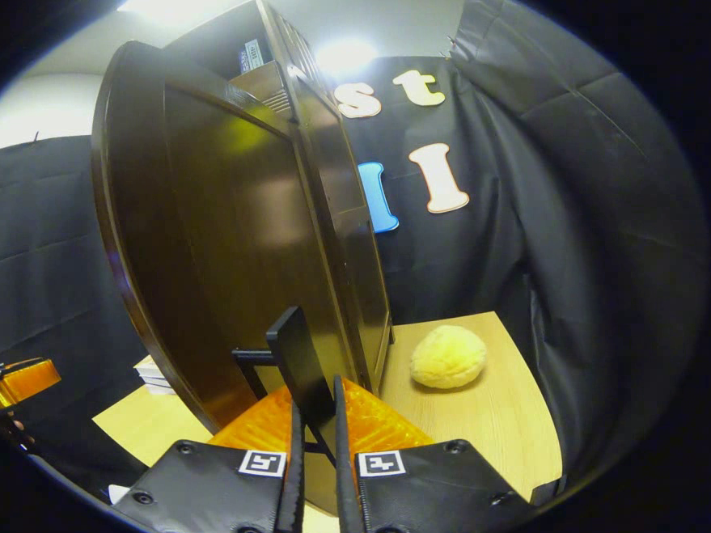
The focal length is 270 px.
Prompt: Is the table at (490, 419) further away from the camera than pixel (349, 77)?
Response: No.

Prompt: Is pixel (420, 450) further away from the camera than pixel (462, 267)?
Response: No.

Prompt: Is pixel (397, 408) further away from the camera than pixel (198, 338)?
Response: Yes.

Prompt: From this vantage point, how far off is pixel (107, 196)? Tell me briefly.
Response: About 5.5cm.

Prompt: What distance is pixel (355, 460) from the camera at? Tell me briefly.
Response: I'd say 6.2cm.

